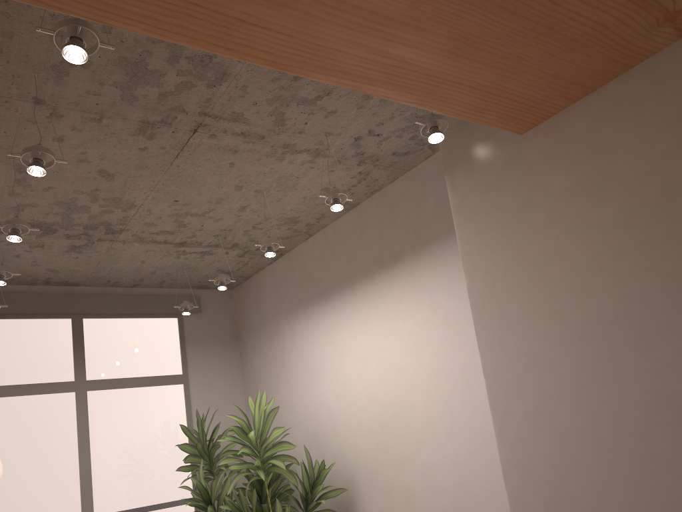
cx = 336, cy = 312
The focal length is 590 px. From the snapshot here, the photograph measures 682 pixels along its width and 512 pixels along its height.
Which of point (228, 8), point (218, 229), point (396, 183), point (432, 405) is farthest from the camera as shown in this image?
point (218, 229)

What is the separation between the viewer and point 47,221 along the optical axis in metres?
4.08

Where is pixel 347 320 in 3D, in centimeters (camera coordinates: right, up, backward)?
(9, -6, -473)

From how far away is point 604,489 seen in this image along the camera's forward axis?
85.7 inches

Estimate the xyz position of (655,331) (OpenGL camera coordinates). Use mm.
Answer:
(1095, -61, -2023)

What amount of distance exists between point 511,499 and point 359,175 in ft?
7.91

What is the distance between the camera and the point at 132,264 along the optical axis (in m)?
5.21

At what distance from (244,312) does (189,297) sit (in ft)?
1.93

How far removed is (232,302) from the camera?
21.3ft

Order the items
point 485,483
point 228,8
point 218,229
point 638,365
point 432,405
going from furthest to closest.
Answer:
point 218,229
point 432,405
point 485,483
point 638,365
point 228,8

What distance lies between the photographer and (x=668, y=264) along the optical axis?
1.99 m

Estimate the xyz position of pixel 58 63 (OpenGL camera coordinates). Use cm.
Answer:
(-120, 107, -253)

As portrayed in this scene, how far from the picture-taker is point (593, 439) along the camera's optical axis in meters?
2.21

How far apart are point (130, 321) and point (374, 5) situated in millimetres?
4812

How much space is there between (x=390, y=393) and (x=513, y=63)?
8.99 ft

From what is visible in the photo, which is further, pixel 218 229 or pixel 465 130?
pixel 218 229

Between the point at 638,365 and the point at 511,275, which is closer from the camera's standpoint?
the point at 638,365

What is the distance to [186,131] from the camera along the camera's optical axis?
3200mm

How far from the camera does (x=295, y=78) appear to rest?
2.88 metres

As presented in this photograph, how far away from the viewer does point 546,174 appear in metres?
2.38

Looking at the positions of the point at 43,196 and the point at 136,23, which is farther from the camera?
the point at 43,196

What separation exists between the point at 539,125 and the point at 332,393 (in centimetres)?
302

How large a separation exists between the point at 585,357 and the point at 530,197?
695 mm
